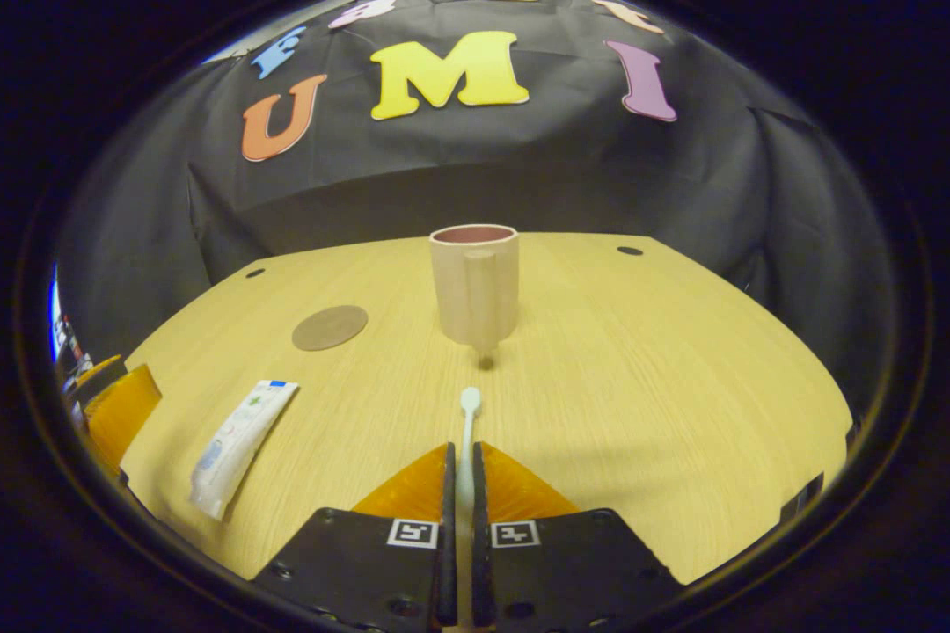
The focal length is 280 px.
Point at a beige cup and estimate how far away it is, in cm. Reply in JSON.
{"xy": [474, 283], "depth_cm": 18.4}
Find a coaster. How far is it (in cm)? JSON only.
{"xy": [330, 327], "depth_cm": 29.8}
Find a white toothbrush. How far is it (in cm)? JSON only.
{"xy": [468, 412], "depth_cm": 17.8}
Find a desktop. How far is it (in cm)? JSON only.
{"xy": [653, 369], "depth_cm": 20.3}
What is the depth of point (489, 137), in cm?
46.9
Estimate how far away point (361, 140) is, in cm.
47.8
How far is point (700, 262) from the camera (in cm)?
56.1
